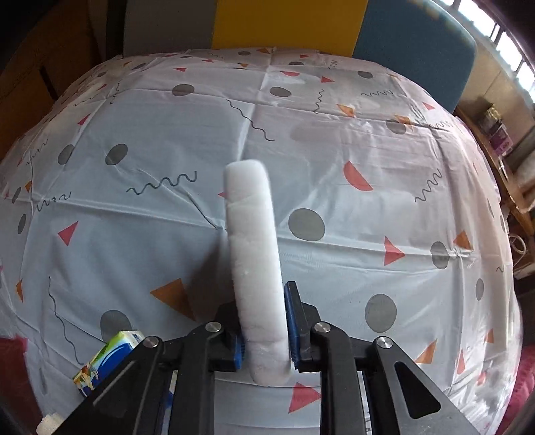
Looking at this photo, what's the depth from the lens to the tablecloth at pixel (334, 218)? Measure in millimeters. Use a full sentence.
The camera is separated from the tablecloth at pixel (334, 218) by 167 mm.
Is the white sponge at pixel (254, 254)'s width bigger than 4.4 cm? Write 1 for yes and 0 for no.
0
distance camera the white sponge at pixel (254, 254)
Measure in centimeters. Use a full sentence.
Relative to the camera, the white sponge at pixel (254, 254) sits at a depth of 8.1 cm.
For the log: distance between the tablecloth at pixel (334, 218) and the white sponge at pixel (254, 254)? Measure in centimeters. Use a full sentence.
The direct distance between the tablecloth at pixel (334, 218) and the white sponge at pixel (254, 254) works out to 10.9 cm.
